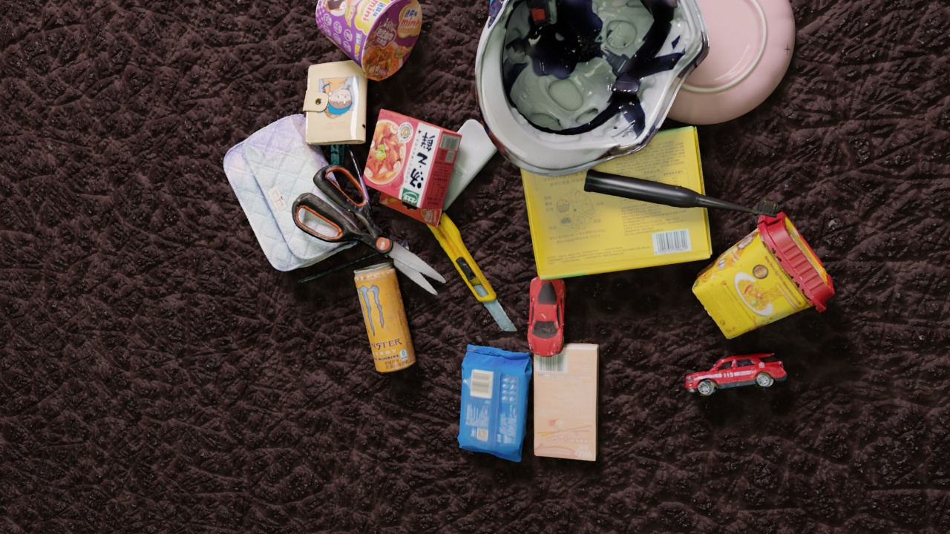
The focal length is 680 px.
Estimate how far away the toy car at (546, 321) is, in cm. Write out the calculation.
Edge pixels: (547, 280), (544, 357)
True span ≈ 10.1 cm
Apparent span = sqrt((547 - 544)^2 + (357 - 280)^2) = 77 px
Depth = focal length * true span / apparent span = 680 * 10.1 / 77 = 89.2 cm
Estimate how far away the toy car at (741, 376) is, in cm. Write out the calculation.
Edge pixels: (684, 385), (786, 371)
True span ≈ 12.8 cm
Apparent span = sqrt((786 - 684)^2 + (385 - 371)^2) = 103 px
Depth = focal length * true span / apparent span = 680 * 12.8 / 103 = 84.5 cm
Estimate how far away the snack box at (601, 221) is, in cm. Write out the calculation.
Edge pixels: (527, 217), (704, 192)
True span ≈ 21.9 cm
Apparent span = sqrt((704 - 527)^2 + (217 - 192)^2) = 179 px
Depth = focal length * true span / apparent span = 680 * 21.9 / 179 = 83.2 cm
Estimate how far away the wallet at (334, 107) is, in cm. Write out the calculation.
Edge pixels: (334, 61), (334, 144)
True span ≈ 11.0 cm
Apparent span = 144 - 61 = 83 px
Depth = focal length * true span / apparent span = 680 * 11.0 / 83 = 90.1 cm
